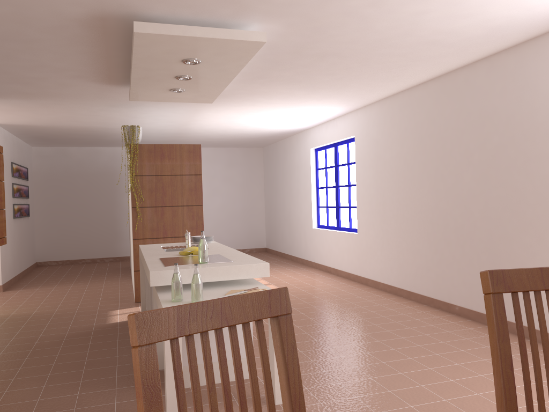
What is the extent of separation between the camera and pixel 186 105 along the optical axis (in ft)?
20.2

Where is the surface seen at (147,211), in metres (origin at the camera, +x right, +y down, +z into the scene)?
(-1.61, 0.06, 6.03)

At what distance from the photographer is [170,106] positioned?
618cm

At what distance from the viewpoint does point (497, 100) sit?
428 centimetres

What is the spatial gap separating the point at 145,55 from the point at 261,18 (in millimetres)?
945

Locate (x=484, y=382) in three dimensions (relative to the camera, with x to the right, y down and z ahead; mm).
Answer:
(1383, 1161, 3134)

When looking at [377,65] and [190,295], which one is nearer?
[190,295]

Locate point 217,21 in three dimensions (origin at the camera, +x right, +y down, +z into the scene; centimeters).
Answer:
(-40, -129, 332)

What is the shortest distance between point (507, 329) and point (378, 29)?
294cm

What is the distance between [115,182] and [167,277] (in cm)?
781

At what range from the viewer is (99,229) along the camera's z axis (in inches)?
405

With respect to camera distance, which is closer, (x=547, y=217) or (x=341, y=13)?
(x=341, y=13)

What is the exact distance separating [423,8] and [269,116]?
412cm

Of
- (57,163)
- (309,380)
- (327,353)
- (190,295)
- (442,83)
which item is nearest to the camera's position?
(190,295)

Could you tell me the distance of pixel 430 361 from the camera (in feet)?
11.6

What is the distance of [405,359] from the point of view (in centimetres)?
362

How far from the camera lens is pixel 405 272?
19.0ft

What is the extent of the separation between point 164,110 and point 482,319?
4636mm

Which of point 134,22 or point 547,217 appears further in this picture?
point 547,217

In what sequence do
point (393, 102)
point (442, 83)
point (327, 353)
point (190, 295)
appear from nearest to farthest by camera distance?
point (190, 295)
point (327, 353)
point (442, 83)
point (393, 102)

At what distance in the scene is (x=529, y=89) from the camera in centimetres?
395

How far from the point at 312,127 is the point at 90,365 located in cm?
579

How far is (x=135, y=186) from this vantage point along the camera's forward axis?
5988 mm
